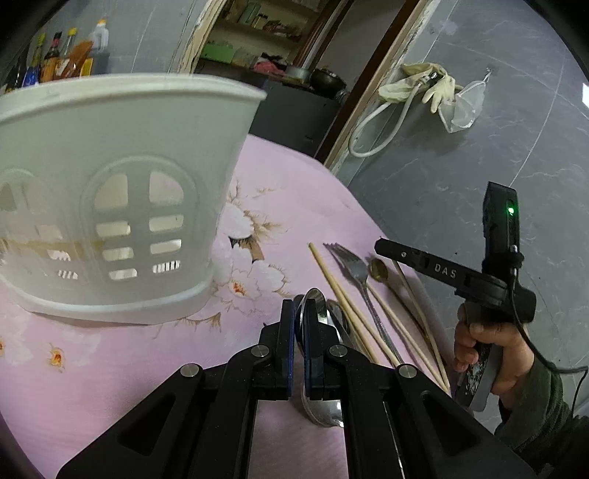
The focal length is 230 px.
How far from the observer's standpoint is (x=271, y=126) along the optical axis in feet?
3.520

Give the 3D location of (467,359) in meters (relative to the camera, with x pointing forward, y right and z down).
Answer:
(0.148, 0.161, 0.104)

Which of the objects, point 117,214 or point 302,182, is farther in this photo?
point 302,182

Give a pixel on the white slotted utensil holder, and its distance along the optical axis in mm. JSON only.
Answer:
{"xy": [110, 206], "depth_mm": 59}

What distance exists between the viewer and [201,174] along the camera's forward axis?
0.077 meters

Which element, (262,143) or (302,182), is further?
(262,143)

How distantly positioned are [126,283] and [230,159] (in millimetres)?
78

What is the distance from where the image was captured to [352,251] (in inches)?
10.36

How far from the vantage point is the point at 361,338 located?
0.581ft

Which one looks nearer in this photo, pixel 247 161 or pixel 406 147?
pixel 247 161

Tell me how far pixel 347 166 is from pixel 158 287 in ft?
3.301

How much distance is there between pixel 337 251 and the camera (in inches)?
9.65

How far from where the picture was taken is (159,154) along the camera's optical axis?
5.9cm

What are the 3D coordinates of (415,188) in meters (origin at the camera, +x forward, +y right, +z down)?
(0.743, 0.448, -0.227)

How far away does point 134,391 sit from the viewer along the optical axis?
0.260ft

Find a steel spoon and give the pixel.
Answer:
[314, 293]

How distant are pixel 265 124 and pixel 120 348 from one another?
1193 millimetres

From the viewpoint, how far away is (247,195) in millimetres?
253

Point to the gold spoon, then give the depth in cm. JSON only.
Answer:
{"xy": [379, 272], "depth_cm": 25.1}

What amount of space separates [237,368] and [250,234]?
0.511 ft
